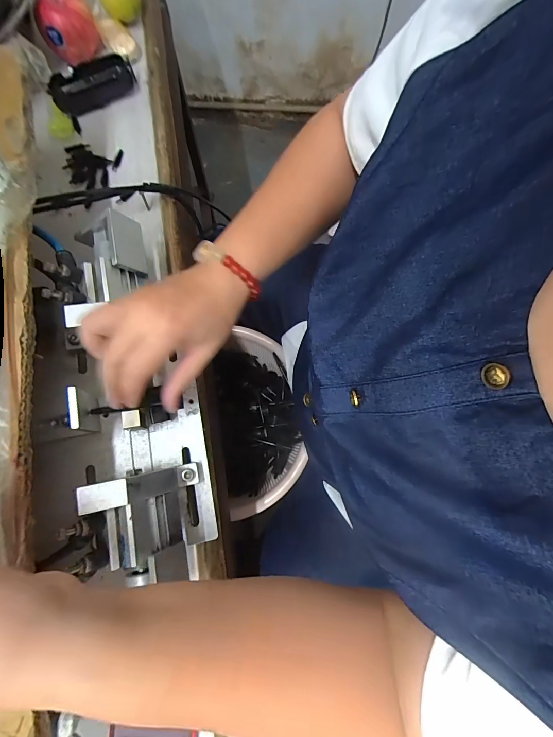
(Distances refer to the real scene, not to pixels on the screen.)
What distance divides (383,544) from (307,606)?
6.7 cm

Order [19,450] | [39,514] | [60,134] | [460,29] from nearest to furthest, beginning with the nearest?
[460,29] → [19,450] → [39,514] → [60,134]

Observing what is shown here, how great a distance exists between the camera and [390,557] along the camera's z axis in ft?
0.753

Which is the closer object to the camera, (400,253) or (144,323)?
(400,253)

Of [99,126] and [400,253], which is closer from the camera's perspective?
[400,253]

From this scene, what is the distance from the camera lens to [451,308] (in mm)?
182

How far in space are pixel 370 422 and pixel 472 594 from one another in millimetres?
111

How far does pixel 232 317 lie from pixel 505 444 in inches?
8.28

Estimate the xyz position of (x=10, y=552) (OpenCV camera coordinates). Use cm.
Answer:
(-17.0, 11.7, 21.0)

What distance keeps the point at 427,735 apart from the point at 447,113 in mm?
367

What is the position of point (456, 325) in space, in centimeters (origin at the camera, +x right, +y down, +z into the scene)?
(10.0, -2.4, 18.3)

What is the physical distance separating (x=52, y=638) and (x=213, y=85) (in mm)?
1470

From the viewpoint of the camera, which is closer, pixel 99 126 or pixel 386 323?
pixel 386 323

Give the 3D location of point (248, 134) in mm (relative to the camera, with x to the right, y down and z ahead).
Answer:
(-106, -903, 1271)

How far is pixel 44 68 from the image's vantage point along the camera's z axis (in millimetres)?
335

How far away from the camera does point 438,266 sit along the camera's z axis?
18.9 cm

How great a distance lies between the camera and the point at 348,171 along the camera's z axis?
0.305 meters

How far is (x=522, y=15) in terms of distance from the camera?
0.147 metres

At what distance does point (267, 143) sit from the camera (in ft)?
4.171

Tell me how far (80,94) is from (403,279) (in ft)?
1.793

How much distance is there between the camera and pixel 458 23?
15.7 centimetres

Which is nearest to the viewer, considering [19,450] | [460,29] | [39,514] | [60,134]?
[460,29]

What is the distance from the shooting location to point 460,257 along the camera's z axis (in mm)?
180
